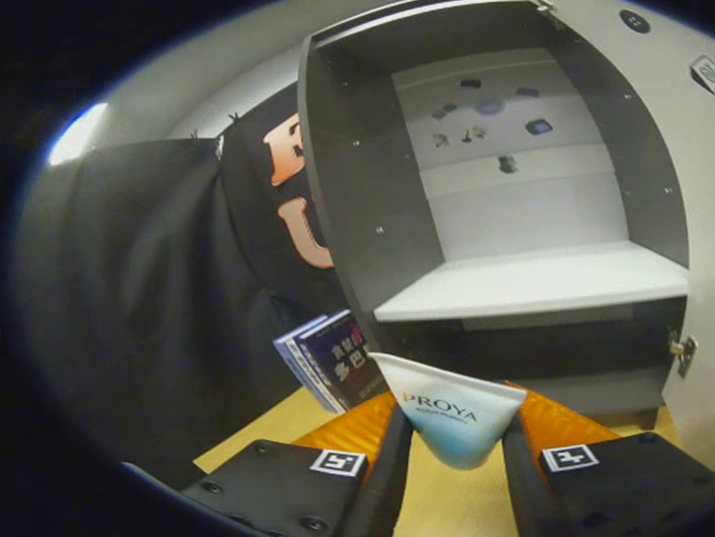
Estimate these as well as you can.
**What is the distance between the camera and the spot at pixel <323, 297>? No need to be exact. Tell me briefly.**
The range from the camera to the spot at pixel <323, 297> is 103 cm.

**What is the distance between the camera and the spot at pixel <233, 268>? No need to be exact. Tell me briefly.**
The range from the camera to the spot at pixel <233, 268> is 117 cm.

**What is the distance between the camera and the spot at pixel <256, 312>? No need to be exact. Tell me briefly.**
The range from the camera to the spot at pixel <256, 312> is 118 cm.

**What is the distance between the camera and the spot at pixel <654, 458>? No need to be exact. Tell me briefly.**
The range from the camera to the spot at pixel <654, 458> is 4 cm.

